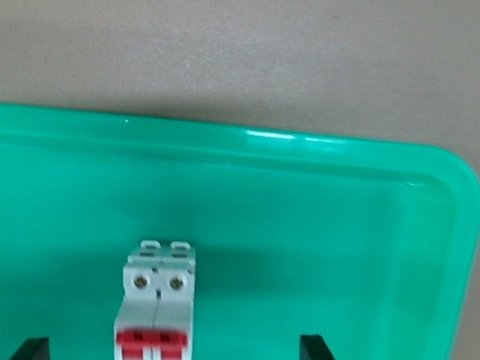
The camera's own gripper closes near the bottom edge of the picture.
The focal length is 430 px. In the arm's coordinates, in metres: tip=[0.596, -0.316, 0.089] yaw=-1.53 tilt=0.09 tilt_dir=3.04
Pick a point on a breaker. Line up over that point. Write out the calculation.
Breaker: at (154, 316)
Spot straight below the gripper: (181, 289)
Gap right in the image ≈ -0.012 m
Gap up in the image ≈ -0.007 m
Image right, in the arm's axes = (cos(yaw), sin(yaw)) = (cos(-1.53), sin(-1.53)) = (0.041, -0.999)
Image up, in the arm's axes = (-sin(yaw), cos(yaw)) = (0.999, 0.041)
Move = gap right × image right + gap up × image up = -0.012 × (0.041, -0.999) + (-0.007) × (0.999, 0.041) = (-0.007, 0.012) m
Target = tip + move = (0.596, -0.316) + (-0.007, 0.012) = (0.589, -0.304) m
Length of the move = √((-0.007)² + 0.012²) = 0.014 m
Already lined up (within 0.02 m)? 0.014 < 0.02, so yes
